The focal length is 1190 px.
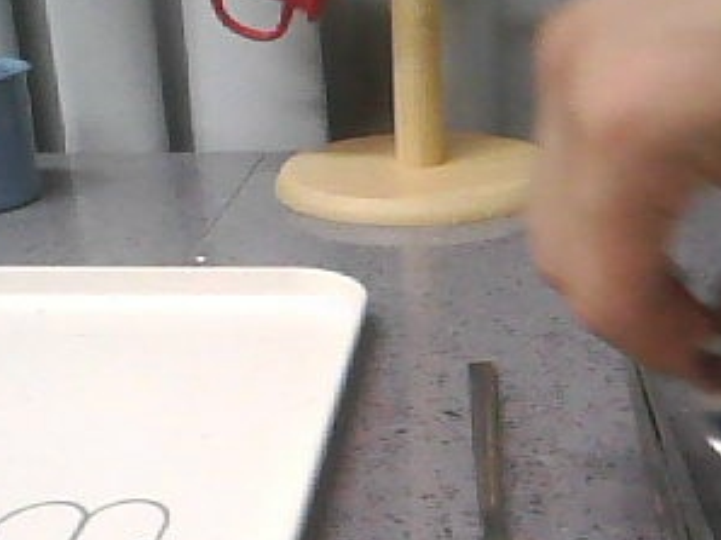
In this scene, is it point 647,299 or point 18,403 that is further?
point 18,403

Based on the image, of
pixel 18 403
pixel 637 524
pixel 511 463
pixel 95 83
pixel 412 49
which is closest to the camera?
pixel 637 524

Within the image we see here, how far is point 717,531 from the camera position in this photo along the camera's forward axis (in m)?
0.30

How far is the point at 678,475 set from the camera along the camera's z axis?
327mm

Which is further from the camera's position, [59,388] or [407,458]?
[59,388]

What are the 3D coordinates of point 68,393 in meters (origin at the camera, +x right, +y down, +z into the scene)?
(-0.096, 0.041, 0.399)

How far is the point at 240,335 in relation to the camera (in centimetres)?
44.0

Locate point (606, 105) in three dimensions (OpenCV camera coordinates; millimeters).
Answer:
(47, -31, 227)

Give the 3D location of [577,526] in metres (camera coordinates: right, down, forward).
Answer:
(0.057, 0.067, 0.306)

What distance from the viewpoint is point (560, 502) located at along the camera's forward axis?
31.7 centimetres

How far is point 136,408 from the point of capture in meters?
0.39

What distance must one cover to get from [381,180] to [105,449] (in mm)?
280

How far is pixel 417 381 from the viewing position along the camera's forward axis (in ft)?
1.30

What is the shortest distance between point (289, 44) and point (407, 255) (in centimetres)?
22.5

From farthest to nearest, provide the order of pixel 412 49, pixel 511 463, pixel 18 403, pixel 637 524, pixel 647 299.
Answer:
pixel 412 49, pixel 18 403, pixel 511 463, pixel 637 524, pixel 647 299

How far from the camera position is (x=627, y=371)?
1.297 ft

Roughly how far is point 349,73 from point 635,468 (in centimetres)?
43.4

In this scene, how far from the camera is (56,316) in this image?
18.42 inches

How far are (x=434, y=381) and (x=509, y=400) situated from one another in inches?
1.14

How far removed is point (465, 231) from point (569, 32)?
0.31 metres

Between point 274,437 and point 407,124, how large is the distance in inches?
11.68

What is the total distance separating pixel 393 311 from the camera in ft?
1.52
